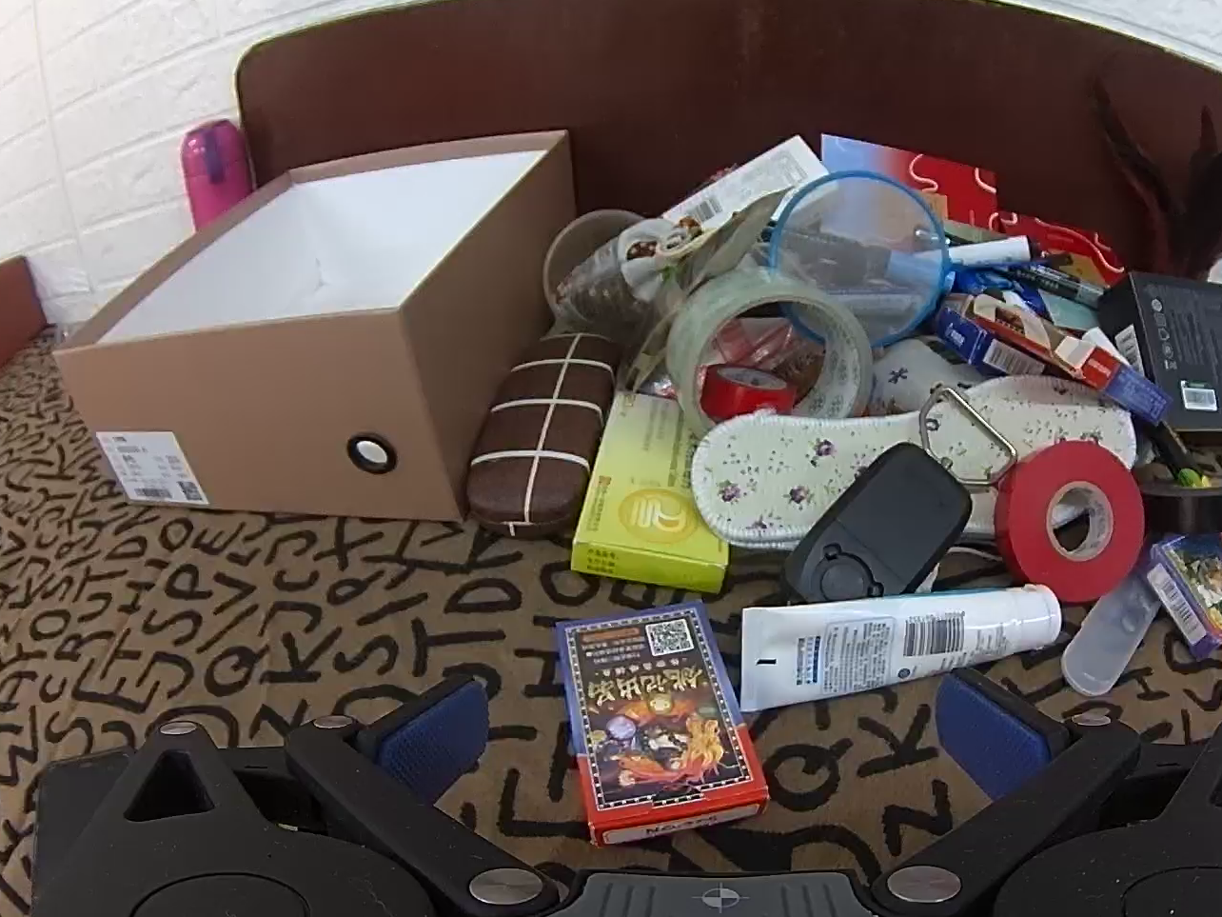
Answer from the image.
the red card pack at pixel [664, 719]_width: 5.9 centimeters.
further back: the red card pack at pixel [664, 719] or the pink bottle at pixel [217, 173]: The pink bottle.
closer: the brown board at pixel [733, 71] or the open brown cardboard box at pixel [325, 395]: The open brown cardboard box.
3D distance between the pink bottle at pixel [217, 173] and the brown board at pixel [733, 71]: 43.9 centimeters.
